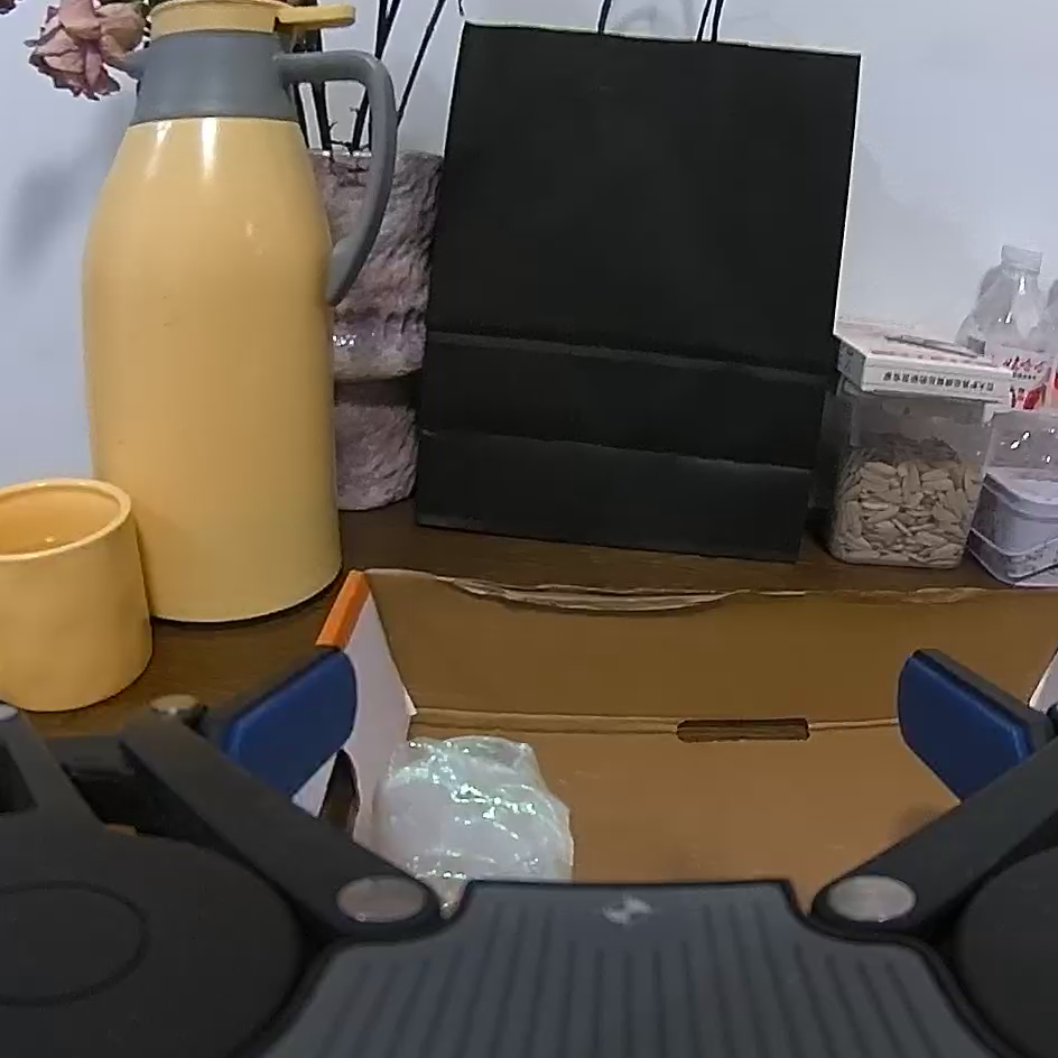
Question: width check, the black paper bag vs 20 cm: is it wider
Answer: yes

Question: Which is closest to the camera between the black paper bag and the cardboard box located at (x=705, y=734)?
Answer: the cardboard box

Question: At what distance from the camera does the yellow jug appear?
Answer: about 34.5 cm

